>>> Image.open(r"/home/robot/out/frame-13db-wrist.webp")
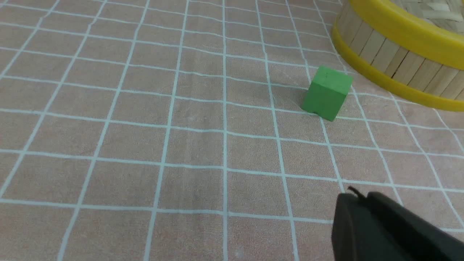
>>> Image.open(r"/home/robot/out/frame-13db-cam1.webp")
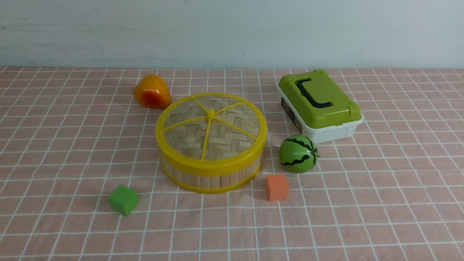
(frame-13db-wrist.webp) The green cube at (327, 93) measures 35mm across.
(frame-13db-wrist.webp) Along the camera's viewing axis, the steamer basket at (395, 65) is 362mm out.
